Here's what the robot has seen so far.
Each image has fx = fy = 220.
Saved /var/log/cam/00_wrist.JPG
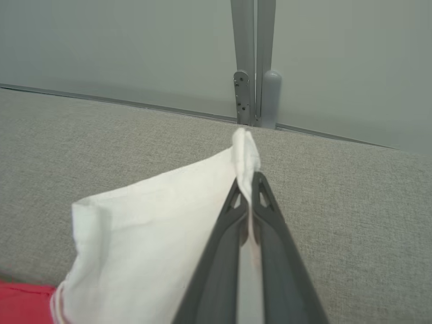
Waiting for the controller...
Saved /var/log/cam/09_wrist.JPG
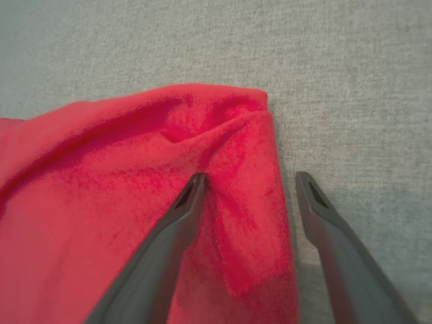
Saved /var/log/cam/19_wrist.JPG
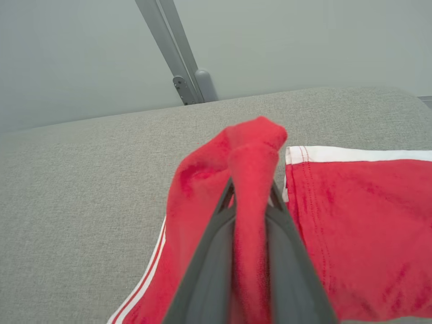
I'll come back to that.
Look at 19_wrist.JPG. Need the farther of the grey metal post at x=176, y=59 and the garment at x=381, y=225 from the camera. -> the grey metal post
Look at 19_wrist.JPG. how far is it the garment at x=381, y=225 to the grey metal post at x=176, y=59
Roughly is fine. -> 58 cm
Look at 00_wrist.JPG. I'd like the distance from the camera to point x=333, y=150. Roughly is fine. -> 24 cm
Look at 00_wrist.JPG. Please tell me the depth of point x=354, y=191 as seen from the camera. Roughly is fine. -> 21 cm
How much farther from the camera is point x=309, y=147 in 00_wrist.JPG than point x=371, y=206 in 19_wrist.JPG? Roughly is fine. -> 5 cm
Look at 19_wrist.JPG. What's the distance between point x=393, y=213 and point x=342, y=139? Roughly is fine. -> 12 cm
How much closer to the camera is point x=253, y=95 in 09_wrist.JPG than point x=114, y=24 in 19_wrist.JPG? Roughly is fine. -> 41 cm
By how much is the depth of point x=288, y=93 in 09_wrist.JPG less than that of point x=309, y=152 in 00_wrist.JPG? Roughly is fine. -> 14 cm
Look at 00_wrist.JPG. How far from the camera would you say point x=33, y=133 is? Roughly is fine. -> 29 cm
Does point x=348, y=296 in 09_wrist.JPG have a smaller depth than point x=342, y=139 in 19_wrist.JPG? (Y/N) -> Y
